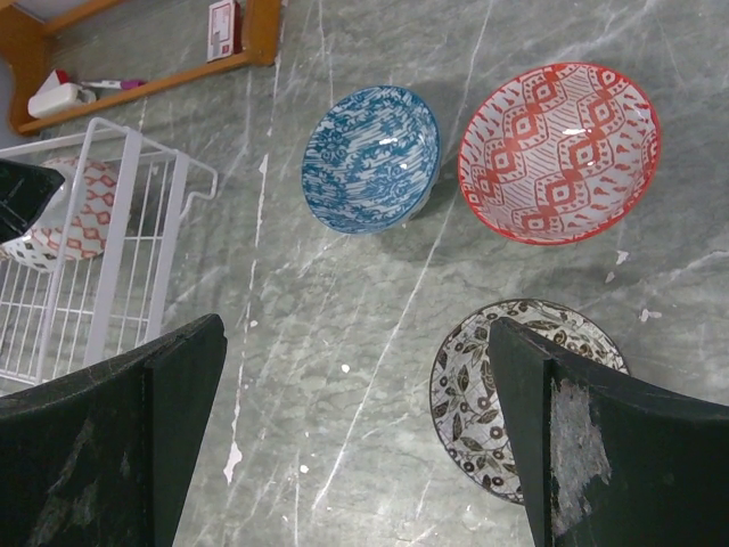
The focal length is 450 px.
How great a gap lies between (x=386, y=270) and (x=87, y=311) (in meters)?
0.402

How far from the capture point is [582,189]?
0.309 meters

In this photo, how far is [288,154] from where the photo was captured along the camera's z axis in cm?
45.3

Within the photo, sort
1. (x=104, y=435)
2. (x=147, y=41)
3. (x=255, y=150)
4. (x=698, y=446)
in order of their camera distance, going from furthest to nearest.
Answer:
(x=147, y=41), (x=255, y=150), (x=104, y=435), (x=698, y=446)

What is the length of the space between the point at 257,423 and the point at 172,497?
0.322m

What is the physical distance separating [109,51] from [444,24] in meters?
0.522

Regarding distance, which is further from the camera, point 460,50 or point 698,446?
point 460,50

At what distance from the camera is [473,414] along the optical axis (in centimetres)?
30.4

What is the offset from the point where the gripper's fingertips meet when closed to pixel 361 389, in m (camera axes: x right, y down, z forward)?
(-0.006, 0.082, 0.222)

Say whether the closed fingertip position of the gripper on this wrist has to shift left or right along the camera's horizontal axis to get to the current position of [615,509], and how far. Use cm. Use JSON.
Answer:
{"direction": "right", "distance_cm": 4.5}

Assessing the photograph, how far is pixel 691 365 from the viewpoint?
0.894 ft

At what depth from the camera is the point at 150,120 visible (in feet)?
1.877

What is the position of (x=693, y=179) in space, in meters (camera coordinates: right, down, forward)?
(0.209, -0.059, 0.289)

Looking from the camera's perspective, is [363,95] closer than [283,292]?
Yes

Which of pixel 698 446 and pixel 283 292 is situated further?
pixel 283 292

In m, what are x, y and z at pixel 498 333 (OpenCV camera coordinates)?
(0.039, 0.020, 0.141)

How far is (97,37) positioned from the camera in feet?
2.193

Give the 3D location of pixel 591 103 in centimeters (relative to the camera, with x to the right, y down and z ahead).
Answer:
(14.5, -11.1, 29.4)

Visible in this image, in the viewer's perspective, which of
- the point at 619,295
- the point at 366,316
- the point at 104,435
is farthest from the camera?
the point at 366,316

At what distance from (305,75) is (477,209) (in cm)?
27.0

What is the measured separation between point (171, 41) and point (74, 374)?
61.7 cm

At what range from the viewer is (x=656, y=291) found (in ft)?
0.944

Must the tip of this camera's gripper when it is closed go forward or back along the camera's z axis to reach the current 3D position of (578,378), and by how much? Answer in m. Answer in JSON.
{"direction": "back", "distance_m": 0.060}

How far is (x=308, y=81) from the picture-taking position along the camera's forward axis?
45.8 centimetres

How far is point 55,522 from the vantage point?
0.071 metres

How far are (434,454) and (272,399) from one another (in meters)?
0.159

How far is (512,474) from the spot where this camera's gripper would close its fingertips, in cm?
18.7
